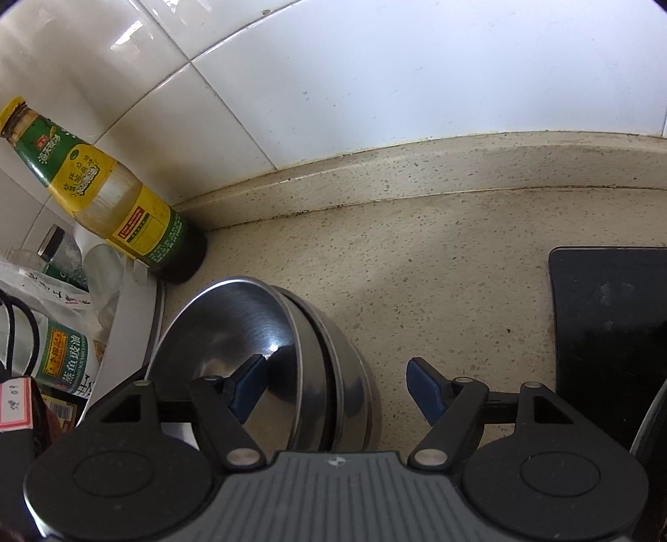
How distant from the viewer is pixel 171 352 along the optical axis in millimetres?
153

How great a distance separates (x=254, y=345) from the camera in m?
0.166

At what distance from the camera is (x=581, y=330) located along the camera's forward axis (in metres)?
0.137

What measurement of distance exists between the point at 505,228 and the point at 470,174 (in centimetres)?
4.6

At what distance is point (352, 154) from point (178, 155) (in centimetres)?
16.2

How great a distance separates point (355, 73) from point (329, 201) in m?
0.116

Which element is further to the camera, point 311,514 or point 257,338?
point 257,338

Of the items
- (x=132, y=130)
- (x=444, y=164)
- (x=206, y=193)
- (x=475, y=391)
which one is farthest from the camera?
(x=206, y=193)

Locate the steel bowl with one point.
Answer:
(231, 334)

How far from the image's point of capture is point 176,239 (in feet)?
0.940

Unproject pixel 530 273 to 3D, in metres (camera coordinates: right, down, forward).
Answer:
(0.123, 0.000, 0.173)

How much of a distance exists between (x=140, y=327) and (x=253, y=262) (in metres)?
0.133

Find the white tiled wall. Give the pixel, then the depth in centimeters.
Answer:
(377, 77), 17.2 centimeters

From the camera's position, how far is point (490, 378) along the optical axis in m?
0.155

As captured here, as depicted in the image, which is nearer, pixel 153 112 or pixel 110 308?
pixel 153 112

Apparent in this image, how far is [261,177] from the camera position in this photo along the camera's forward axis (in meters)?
0.272

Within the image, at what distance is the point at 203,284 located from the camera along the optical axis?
0.986ft

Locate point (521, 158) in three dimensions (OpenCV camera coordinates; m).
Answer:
(0.128, -0.079, 0.182)

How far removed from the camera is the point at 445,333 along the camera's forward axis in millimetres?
180
